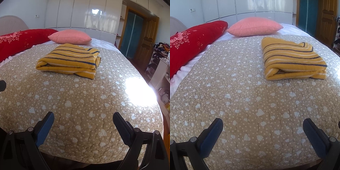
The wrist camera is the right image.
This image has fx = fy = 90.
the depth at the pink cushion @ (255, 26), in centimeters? 61.3 cm
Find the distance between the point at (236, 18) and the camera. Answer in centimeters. 183.0 cm
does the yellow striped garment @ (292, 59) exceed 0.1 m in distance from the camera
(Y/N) Y
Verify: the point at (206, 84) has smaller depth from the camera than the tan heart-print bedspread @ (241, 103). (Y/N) N
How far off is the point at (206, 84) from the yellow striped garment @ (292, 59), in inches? 11.9 in
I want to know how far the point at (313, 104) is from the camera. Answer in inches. 8.2 in
